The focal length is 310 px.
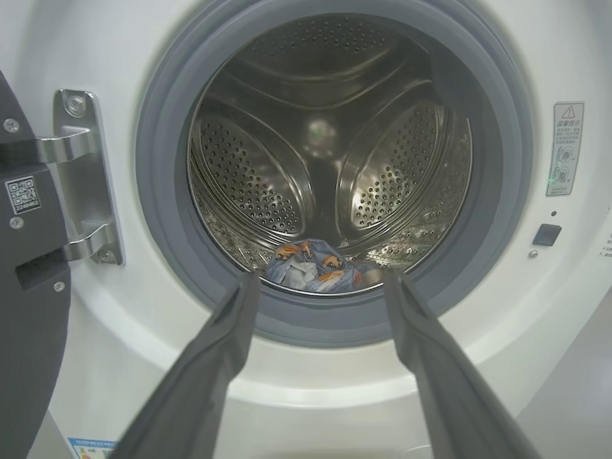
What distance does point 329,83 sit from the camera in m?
0.487

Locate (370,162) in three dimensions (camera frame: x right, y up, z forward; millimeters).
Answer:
(121, 124, 570)

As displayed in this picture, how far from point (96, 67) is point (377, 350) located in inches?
13.76

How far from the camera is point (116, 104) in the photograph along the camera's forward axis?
0.700 ft

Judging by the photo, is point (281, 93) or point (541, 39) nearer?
point (541, 39)

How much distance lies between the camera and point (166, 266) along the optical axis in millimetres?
277

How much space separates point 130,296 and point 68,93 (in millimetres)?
171

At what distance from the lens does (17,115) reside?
0.566 feet

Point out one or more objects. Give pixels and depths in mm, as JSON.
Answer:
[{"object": "drum", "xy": [331, 108], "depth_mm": 513}]

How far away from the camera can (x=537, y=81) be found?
0.208 metres

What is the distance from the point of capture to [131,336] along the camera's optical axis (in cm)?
29.8

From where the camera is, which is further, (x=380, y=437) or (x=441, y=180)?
(x=441, y=180)

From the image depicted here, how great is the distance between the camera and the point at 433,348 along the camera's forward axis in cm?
6.6

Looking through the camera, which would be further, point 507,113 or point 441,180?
point 441,180

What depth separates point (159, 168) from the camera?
23.3cm

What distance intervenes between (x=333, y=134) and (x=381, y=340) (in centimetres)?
35.6

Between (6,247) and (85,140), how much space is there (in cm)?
8.1

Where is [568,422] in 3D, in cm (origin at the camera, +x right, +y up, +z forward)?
(52.6, -38.9, 56.5)
